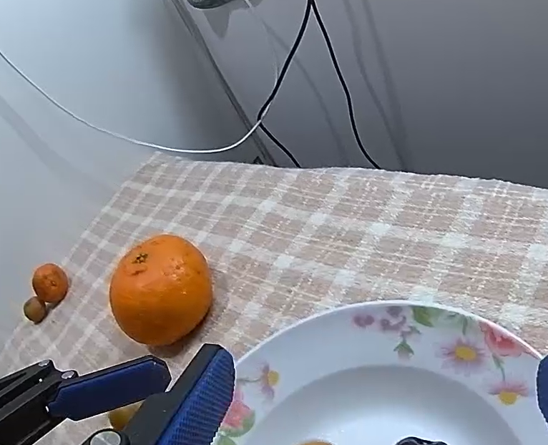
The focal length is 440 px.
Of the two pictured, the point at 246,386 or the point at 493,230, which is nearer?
the point at 246,386

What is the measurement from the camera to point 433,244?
9.31 inches

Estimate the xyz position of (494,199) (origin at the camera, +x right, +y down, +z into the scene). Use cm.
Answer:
(12.8, -1.4, 23.5)

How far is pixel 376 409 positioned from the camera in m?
0.18

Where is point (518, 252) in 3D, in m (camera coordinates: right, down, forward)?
(0.125, 0.016, 0.203)

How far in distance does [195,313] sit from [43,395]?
0.12 meters

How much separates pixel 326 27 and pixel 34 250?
0.41 m

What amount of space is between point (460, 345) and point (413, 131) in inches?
13.90

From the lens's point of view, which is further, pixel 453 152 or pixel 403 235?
pixel 453 152

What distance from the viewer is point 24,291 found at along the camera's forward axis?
0.46 meters

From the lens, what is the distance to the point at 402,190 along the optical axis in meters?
0.28

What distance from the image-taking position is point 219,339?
0.27 metres

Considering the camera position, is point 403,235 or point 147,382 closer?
point 147,382

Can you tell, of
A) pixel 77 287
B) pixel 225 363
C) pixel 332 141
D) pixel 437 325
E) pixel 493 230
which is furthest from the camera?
pixel 332 141

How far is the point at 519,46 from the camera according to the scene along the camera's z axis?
12.10 inches

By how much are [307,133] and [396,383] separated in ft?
1.48

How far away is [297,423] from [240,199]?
8.16 inches

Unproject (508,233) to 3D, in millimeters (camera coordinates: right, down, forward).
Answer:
(125, 6, 214)

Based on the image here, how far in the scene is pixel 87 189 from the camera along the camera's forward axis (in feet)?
1.65

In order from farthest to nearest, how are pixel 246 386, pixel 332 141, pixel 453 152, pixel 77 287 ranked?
pixel 332 141, pixel 453 152, pixel 77 287, pixel 246 386

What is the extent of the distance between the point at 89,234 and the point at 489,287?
43.0 centimetres

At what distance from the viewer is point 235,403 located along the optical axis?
7.71 inches

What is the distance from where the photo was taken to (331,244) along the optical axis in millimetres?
278
